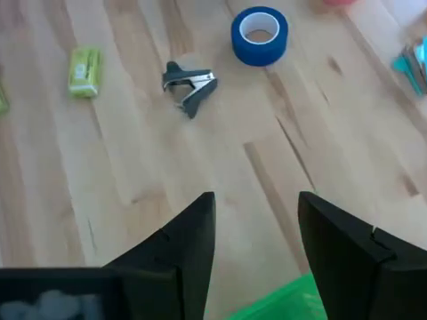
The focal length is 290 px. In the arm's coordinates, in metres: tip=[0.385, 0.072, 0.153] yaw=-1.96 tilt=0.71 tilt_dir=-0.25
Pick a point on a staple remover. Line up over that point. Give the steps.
Staple remover: pixel (190, 86)
Where the gripper would land: (270, 238)
Gap right in the image ≈ -0.080 m
Gap up in the image ≈ 0.160 m
Image right, in the arm's axes = (cos(yaw), sin(yaw)) = (cos(-1.96), sin(-1.96)) = (-0.379, -0.925)
Image up, in the arm's axes = (-sin(yaw), cos(yaw)) = (0.925, -0.379)
Move = gap right × image right + gap up × image up = -0.080 × (-0.379, -0.925) + 0.160 × (0.925, -0.379) = (0.178, 0.013) m
Target = tip + move = (0.385, 0.072) + (0.178, 0.013) = (0.563, 0.085) m
Distance to move = √(0.178² + 0.013²) = 0.178 m
Lined up to begin with (within 0.02 m)? 0.178 ≥ 0.02, so no
